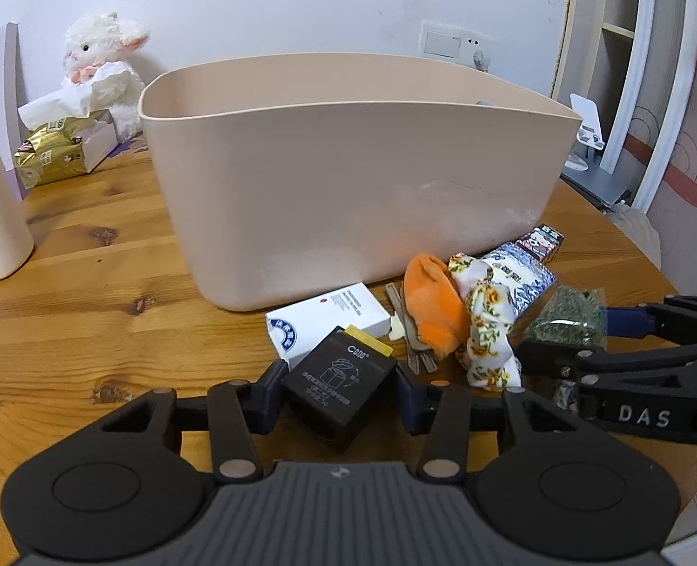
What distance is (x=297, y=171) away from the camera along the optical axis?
0.13 metres

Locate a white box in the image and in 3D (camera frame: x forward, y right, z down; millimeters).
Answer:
(326, 314), at (162, -10, 15)

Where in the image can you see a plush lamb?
(100,65)

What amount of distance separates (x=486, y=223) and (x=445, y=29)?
1.846ft

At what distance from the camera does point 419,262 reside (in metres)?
0.17

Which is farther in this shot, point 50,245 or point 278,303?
point 50,245

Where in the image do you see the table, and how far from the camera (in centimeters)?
(84,279), 20.2 centimeters

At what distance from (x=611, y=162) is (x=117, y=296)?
91.4 centimetres

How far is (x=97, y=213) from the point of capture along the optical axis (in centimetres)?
26.5

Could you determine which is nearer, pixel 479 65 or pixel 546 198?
pixel 546 198

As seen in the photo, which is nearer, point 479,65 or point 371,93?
point 371,93

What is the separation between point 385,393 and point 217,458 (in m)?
0.09

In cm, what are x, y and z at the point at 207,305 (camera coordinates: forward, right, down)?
(19.5, -8.4, 1.4)

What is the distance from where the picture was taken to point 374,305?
17.1 cm

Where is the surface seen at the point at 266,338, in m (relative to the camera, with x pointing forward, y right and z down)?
(0.181, -0.044, 0.030)

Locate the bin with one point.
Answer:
(358,176)

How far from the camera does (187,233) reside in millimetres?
144

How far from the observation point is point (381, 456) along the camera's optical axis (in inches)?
5.43

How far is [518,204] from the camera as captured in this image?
211mm

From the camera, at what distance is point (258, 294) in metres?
0.17

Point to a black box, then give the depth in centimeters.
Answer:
(340,383), 12.7 centimeters

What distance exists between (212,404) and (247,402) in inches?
0.77
